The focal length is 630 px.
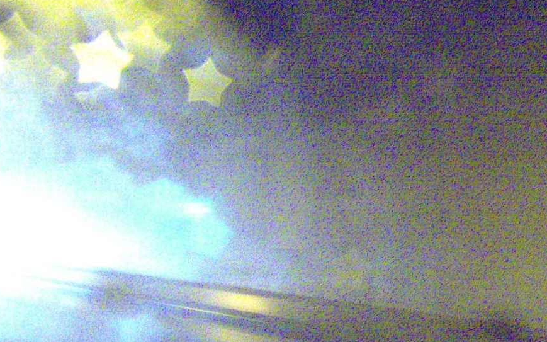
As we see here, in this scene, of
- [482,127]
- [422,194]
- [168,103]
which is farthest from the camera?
[168,103]

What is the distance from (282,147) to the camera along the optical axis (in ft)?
33.1

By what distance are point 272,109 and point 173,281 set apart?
3.95 m

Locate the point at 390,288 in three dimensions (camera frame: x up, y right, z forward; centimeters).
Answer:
(-149, 153, 808)

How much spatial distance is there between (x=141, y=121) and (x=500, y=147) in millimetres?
8391

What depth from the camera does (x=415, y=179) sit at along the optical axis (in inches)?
315

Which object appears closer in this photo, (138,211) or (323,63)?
(323,63)

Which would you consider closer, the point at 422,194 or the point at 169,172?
the point at 422,194

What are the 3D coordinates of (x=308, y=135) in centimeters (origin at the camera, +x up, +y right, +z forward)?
(52, 54, 962)

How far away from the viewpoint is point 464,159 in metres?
7.38

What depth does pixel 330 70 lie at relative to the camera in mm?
9135

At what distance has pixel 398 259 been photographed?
806 centimetres

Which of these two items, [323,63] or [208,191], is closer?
[323,63]

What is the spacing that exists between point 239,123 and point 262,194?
1.30 meters

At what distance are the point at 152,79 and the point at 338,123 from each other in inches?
196

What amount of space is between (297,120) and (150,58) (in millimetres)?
4068

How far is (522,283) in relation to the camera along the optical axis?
21.4 feet

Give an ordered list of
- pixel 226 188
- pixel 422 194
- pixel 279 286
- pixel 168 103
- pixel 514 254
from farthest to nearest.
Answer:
pixel 168 103 → pixel 226 188 → pixel 279 286 → pixel 422 194 → pixel 514 254

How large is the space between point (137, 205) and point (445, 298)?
8.25m

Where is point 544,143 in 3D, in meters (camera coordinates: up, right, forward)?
(0.30, 2.95, 6.50)

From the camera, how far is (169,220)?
1295cm

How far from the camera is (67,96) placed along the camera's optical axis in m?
15.9

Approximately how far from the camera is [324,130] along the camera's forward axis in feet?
30.8
